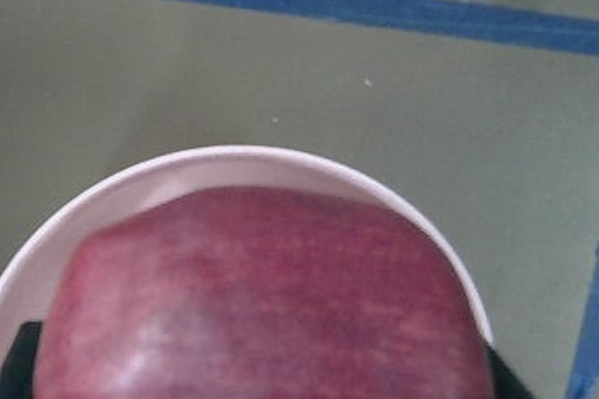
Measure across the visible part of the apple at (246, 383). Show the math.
Physical size ≈ 6.9 cm
Opposite edges: (35, 383), (490, 383)
Apparent size = 490 - 35 = 455 px
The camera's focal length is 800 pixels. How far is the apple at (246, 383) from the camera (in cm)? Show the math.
Distance from the camera = focal length * physical size / apparent size = 800 * 6.9 / 455 = 12.1 cm
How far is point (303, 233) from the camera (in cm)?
13.2
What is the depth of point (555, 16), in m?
0.223
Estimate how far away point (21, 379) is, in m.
0.129
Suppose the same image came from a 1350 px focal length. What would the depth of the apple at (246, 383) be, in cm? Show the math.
Distance from the camera = focal length * physical size / apparent size = 1350 * 6.9 / 455 = 20.5 cm
